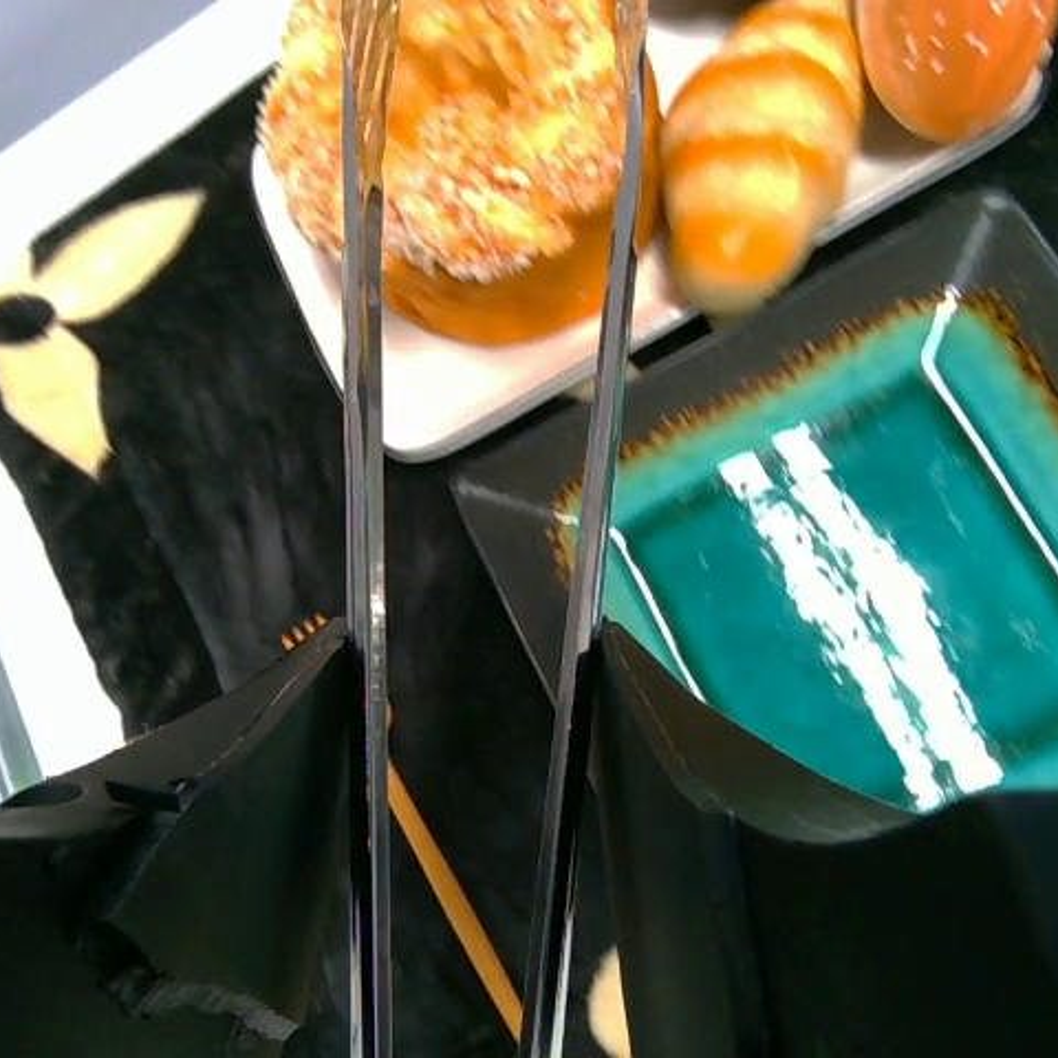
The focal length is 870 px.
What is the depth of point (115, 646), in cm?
32.6
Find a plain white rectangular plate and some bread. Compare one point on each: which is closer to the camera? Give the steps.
Plain white rectangular plate: at (450, 391), depth ≈ 30.7 cm
Bread: at (763, 126), depth ≈ 25.6 cm
Compare the depths: 25.6 < 30.7
Closer to the camera: bread
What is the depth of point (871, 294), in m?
0.281
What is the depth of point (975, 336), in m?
0.276
